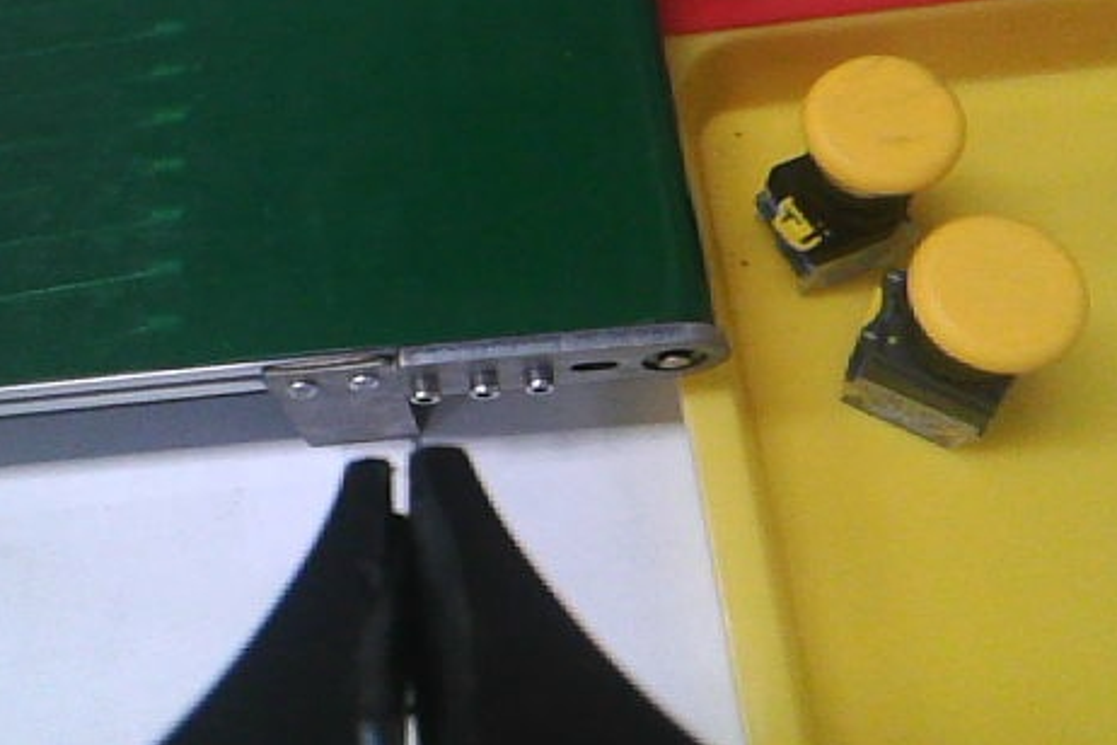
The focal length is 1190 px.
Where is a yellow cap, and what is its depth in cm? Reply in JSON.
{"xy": [997, 296], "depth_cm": 27.1}
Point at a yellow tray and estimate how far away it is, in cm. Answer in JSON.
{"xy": [953, 618], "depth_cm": 31.3}
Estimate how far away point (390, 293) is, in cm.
29.6
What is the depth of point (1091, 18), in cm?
35.7
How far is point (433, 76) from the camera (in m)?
0.320
